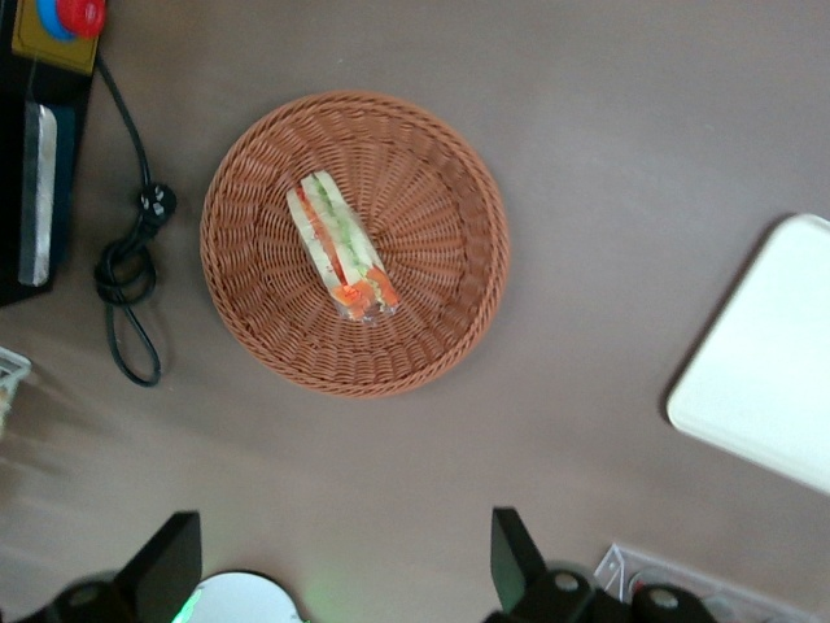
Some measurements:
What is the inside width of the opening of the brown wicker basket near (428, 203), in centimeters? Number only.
27.6
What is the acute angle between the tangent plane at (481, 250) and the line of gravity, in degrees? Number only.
31
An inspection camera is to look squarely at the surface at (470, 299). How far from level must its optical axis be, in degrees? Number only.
28
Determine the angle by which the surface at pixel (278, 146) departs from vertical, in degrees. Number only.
34
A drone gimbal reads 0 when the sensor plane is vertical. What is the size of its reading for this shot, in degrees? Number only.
74
